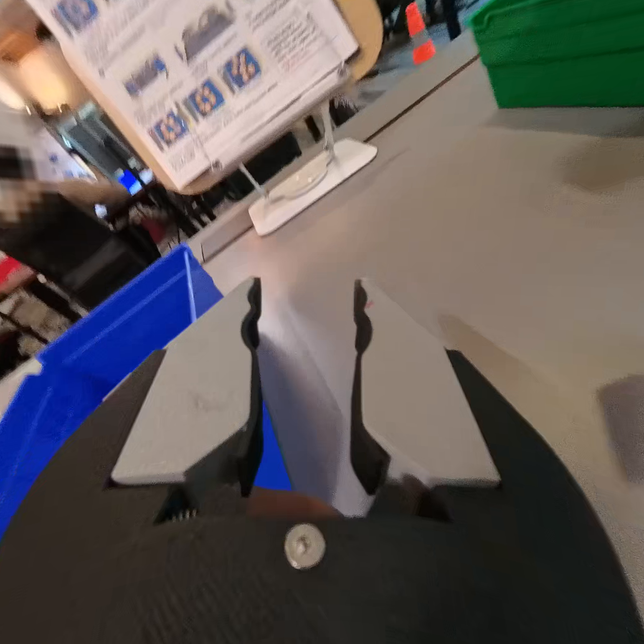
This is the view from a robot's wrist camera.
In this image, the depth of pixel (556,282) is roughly 22.8 centimeters.
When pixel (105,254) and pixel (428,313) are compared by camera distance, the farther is pixel (105,254).
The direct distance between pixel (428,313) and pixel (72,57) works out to 49.0 centimeters.
